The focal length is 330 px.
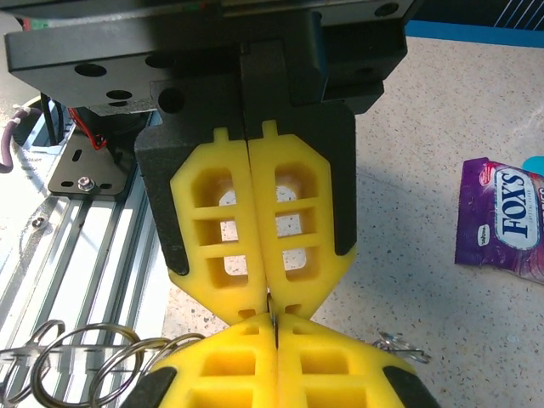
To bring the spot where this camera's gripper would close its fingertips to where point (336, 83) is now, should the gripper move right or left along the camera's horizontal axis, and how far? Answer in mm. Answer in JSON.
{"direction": "right", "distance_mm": 20}

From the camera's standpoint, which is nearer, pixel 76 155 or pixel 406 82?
pixel 76 155

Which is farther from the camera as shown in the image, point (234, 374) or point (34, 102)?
point (34, 102)

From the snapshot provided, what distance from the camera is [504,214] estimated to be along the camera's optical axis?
0.310 m

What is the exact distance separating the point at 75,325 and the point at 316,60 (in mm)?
263

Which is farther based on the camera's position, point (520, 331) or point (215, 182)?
point (520, 331)

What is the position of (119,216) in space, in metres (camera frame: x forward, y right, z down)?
(0.301, -0.140, 0.008)

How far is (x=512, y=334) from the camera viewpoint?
10.72 inches

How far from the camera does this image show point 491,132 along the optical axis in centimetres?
41.3

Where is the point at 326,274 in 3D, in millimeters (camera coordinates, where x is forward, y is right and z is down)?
(93, 15, 19)

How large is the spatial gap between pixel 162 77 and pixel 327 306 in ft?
0.761

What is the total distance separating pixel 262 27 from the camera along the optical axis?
0.075 metres

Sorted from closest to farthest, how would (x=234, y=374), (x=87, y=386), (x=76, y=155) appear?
1. (x=234, y=374)
2. (x=87, y=386)
3. (x=76, y=155)

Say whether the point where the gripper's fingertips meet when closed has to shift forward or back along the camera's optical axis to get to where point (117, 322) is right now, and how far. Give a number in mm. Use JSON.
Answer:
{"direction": "forward", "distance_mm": 160}

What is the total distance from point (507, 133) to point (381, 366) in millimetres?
461

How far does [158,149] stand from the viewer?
8.0 cm

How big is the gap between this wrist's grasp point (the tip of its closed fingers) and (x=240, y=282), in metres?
0.017

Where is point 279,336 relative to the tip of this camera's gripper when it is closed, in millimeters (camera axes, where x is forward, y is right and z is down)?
(-17, 0, -5)

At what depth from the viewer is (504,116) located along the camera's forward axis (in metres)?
0.433

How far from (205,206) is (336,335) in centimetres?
4.6

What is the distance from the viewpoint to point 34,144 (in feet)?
1.110

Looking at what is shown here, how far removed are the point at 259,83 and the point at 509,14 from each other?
0.710 m

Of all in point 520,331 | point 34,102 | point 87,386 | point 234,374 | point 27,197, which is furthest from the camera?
point 34,102

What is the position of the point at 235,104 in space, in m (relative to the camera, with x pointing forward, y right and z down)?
(0.080, -0.009, -0.025)

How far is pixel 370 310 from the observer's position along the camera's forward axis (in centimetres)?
27.3

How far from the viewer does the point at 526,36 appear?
571mm

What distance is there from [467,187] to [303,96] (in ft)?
1.094
